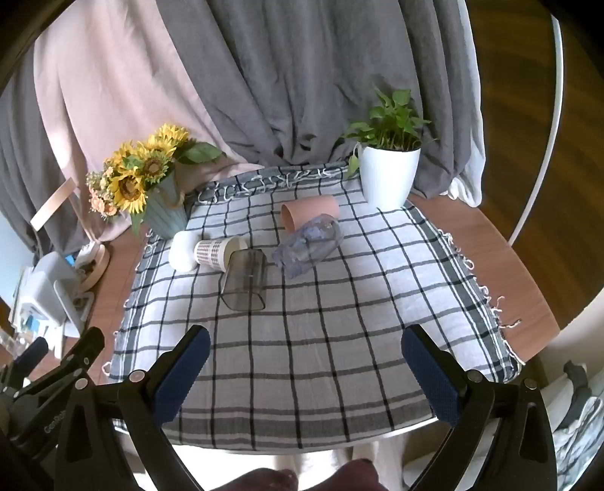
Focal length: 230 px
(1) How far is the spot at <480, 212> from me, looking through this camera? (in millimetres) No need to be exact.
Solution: 479 mm.
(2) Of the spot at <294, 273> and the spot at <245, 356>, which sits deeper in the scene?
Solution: The spot at <294, 273>.
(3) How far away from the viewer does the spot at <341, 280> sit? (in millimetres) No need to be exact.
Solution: 390 mm.
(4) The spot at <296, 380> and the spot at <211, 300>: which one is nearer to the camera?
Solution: The spot at <296, 380>.
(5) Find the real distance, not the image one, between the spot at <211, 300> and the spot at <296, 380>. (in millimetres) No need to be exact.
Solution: 207 mm.
